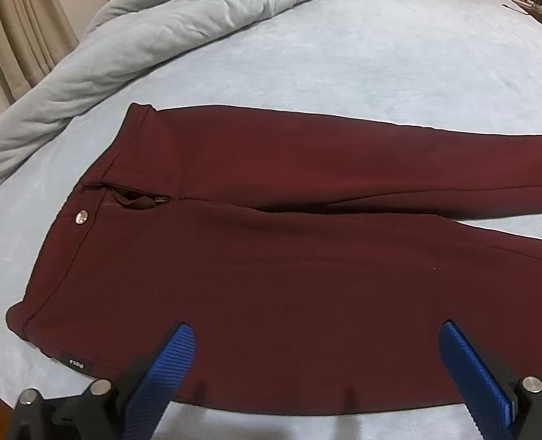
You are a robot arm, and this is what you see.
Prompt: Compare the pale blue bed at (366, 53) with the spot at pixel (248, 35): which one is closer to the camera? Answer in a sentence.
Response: Of the pale blue bed at (366, 53) and the spot at pixel (248, 35), the camera is closer to the pale blue bed at (366, 53).

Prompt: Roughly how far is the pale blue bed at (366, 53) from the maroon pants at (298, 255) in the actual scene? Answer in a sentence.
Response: Between the pale blue bed at (366, 53) and the maroon pants at (298, 255), the distance is 48.2 cm.

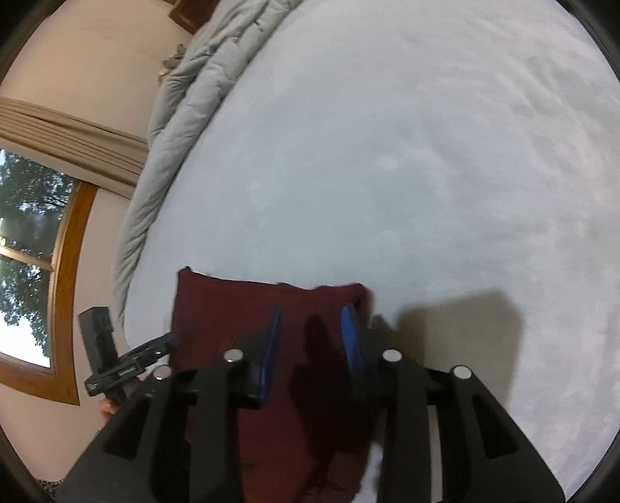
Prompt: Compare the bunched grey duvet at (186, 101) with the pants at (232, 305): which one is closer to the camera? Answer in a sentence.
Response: Of the bunched grey duvet at (186, 101) and the pants at (232, 305), the camera is closer to the pants.

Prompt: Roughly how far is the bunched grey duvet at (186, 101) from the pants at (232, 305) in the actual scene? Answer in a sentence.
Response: Between the bunched grey duvet at (186, 101) and the pants at (232, 305), the distance is 78.0 cm.

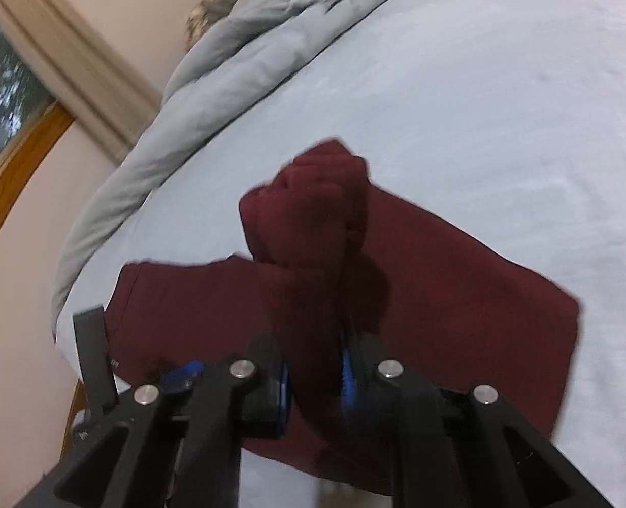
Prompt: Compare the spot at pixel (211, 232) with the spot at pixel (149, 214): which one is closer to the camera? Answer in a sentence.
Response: Of the spot at pixel (211, 232) and the spot at pixel (149, 214), the camera is closer to the spot at pixel (211, 232).

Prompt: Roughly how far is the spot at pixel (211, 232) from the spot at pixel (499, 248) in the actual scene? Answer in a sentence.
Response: Between the spot at pixel (211, 232) and the spot at pixel (499, 248), the distance is 43.0 cm.

